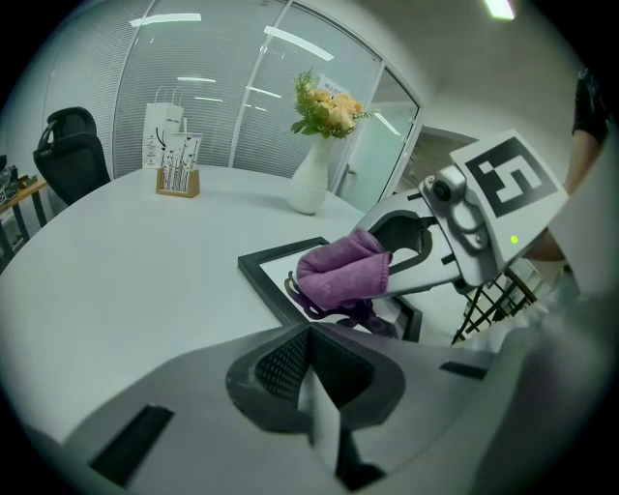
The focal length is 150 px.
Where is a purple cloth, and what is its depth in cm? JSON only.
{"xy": [346, 271], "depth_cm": 11.9}
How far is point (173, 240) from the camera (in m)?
0.150
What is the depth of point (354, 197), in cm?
223.8
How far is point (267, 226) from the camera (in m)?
0.259
